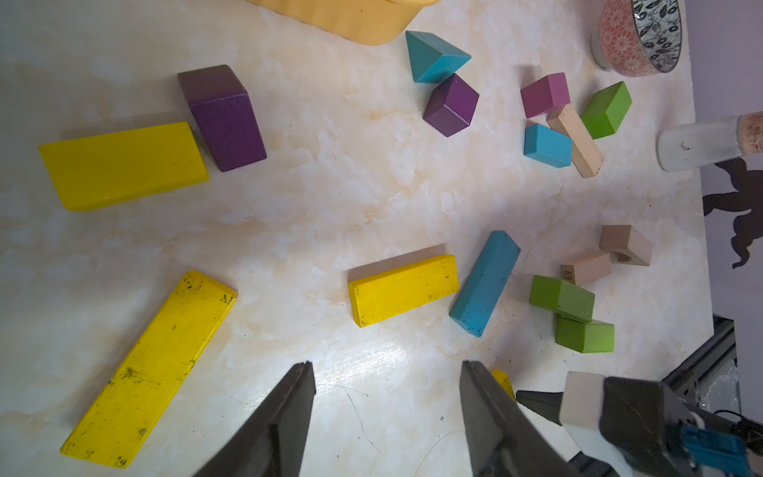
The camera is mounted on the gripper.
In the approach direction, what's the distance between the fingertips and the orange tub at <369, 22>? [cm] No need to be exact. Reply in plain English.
Depth-wise, along the approach, the orange tub at <369, 22> lies in front of the fingers by 15 cm.
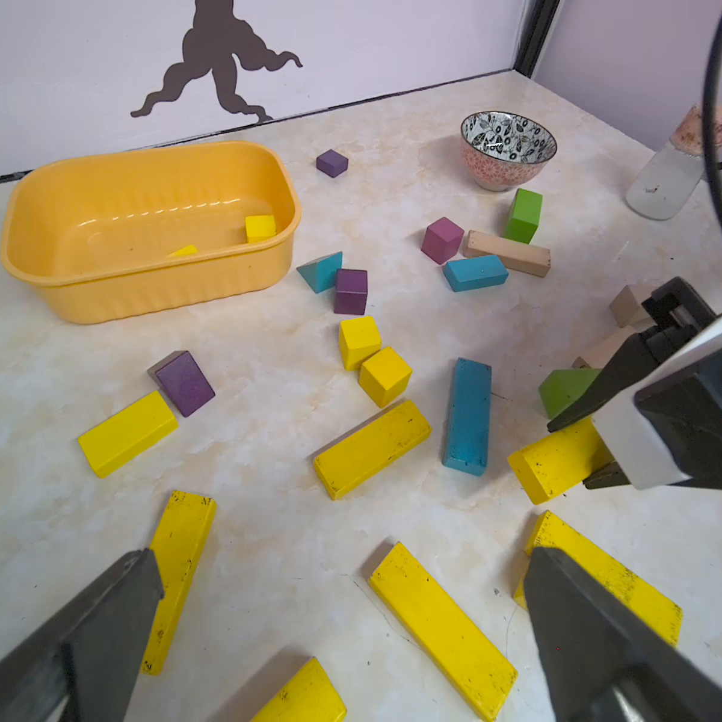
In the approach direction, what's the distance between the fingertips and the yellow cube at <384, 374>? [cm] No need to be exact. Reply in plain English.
Depth-wise, along the approach, the yellow cube at <384, 374> lies in front of the fingers by 21 cm.
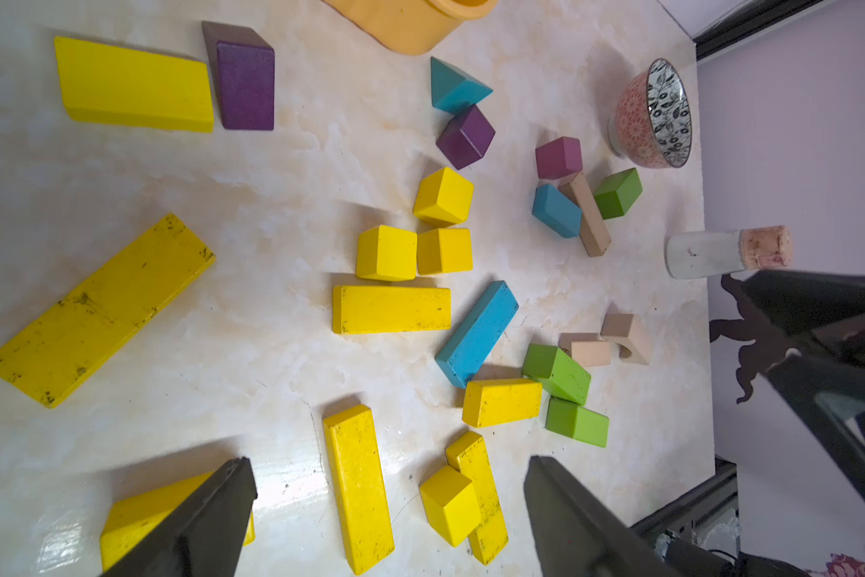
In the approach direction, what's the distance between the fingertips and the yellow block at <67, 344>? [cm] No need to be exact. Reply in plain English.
Depth-wise, along the approach, the yellow block at <67, 344> lies in front of the fingers by 6 cm.
